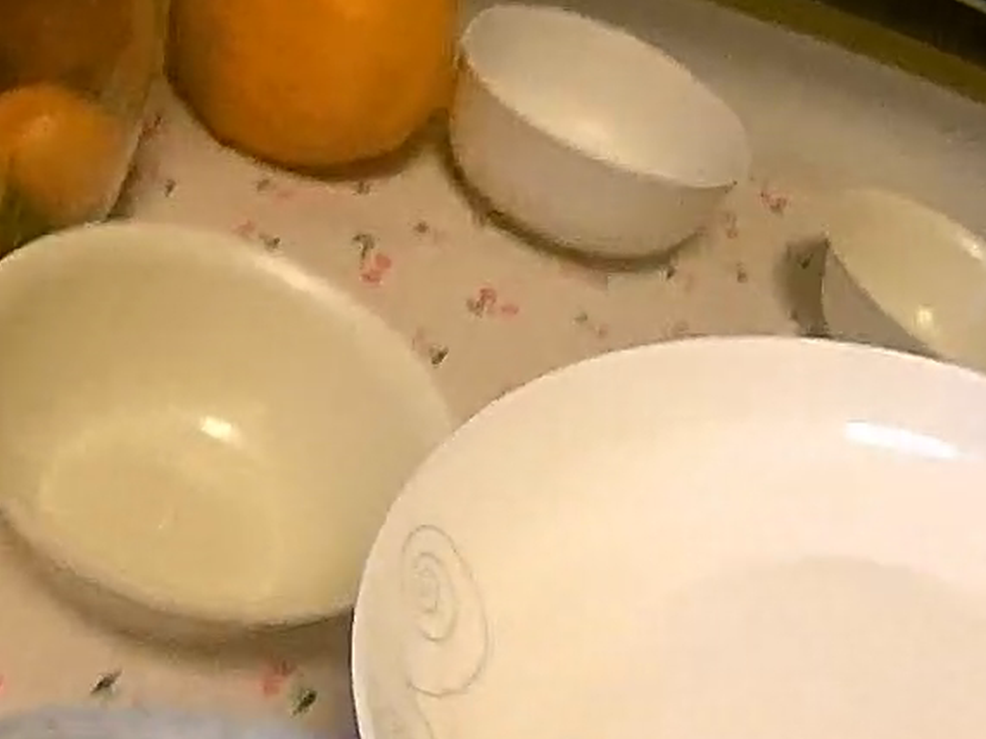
Which way must the cream bowl at pixel (646, 183) move to be centred horizontally in the photo, right or left?
left
Should the white plate at pixel (827, 618) go down or up in the frame in order to reach the cream bowl at pixel (646, 183)?
up
Is the cream bowl at pixel (646, 183) too wide for the jaws at an opening of 50mm? Answer yes or no.
yes
Picture the camera frozen in place: which way must the white plate at pixel (827, 618) move to reach the horizontal centre of the image?
left
hey, quick one: if someone slid the white plate at pixel (827, 618) over to the cream bowl at pixel (646, 183), would it be getting closer to the camera or farther from it?
farther
